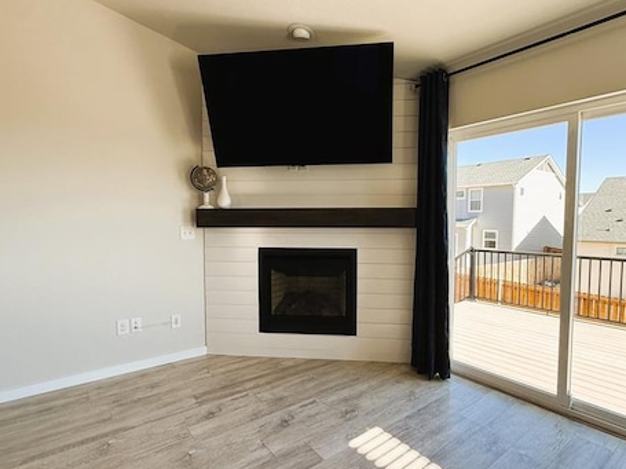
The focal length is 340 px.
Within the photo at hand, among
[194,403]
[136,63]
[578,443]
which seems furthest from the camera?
[136,63]

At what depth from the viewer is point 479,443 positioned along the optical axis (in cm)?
182

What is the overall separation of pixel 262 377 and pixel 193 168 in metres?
1.85

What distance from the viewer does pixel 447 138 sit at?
2.65m

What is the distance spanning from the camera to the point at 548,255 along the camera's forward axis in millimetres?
2264

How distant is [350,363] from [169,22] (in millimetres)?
3016

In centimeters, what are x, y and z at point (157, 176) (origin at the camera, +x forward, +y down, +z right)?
(294, -47, -125)

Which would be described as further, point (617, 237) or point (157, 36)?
point (157, 36)

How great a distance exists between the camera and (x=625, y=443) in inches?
69.3

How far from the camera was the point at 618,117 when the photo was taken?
1.93 meters

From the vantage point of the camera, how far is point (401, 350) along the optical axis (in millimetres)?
2951

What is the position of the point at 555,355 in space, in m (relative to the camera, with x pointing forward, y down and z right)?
(2.61, 0.99, 1.98)

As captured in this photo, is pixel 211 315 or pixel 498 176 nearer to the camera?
pixel 498 176

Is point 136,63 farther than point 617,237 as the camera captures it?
Yes

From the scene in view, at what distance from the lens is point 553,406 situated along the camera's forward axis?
2114mm

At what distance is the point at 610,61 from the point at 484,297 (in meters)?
2.06

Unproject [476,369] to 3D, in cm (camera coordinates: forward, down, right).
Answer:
(259, 107, 131)

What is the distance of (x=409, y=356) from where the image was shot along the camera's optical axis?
2.93 meters

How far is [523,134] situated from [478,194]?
0.53 m

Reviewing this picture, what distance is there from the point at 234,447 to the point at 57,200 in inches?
79.8

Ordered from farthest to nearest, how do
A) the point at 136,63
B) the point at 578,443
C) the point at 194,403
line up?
1. the point at 136,63
2. the point at 194,403
3. the point at 578,443

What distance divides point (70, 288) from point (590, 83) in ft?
11.9

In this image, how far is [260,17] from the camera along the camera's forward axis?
2.35m
